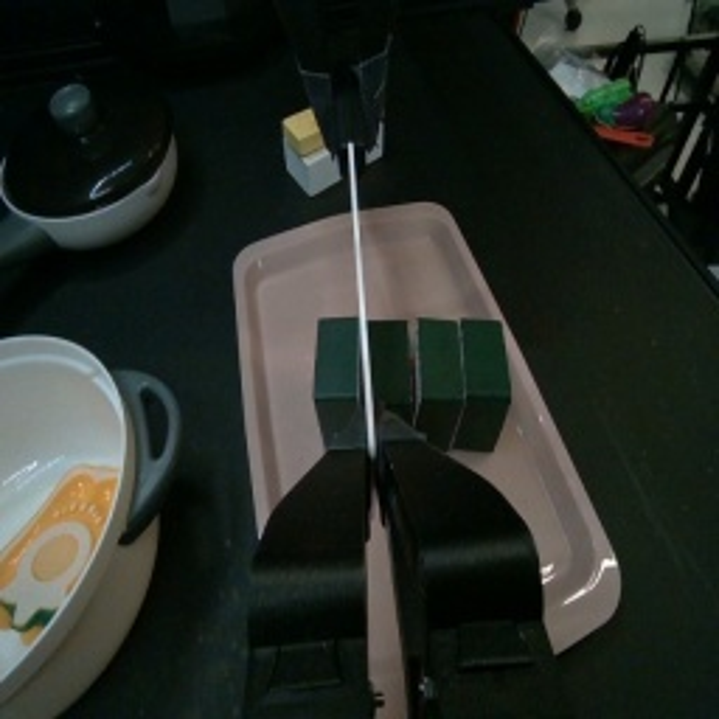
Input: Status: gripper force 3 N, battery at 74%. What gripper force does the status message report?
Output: 3 N
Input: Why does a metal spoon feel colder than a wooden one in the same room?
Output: Metal conducts heat away from your hand faster than wood does.
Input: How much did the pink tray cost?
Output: I can't tell its price from a photo.
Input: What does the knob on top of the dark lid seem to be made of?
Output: It looks like grey plastic, though it could be another smooth material.
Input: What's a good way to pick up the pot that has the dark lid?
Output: Hold it by its long handle and keep it level so the lid doesn't slide off.
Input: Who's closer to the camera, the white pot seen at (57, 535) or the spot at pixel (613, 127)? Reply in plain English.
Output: Pretty sure it's the white pot seen at (57, 535).
